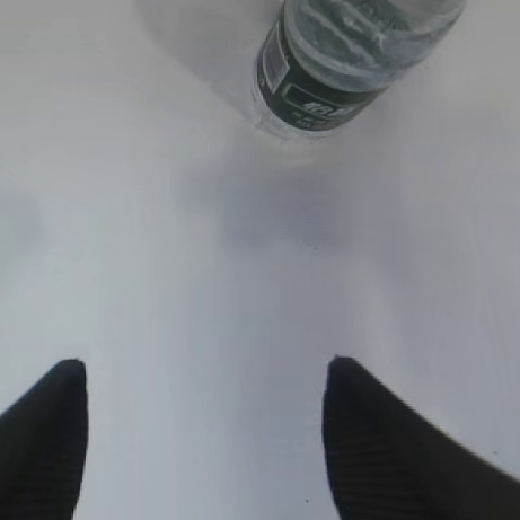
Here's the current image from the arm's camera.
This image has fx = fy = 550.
Give the end-effector-frame move to the bottle at (333, 53), all three parts.
a) 46 millimetres left, 68 millimetres down, 109 millimetres forward
b) 46 millimetres right, 68 millimetres down, 109 millimetres forward
c) 46 millimetres right, 68 millimetres up, 109 millimetres forward
d) 46 millimetres left, 68 millimetres up, 109 millimetres forward
Answer:
c
